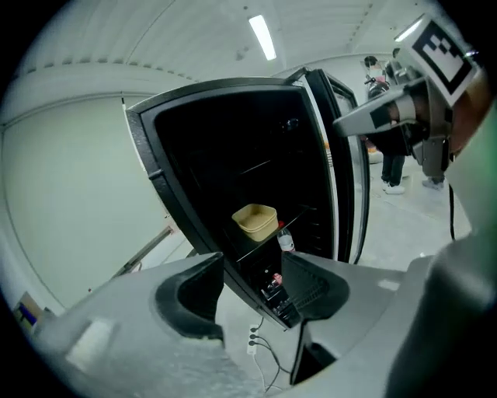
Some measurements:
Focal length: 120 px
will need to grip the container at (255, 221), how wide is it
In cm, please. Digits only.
13.0
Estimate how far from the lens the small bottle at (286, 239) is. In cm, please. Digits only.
48.6
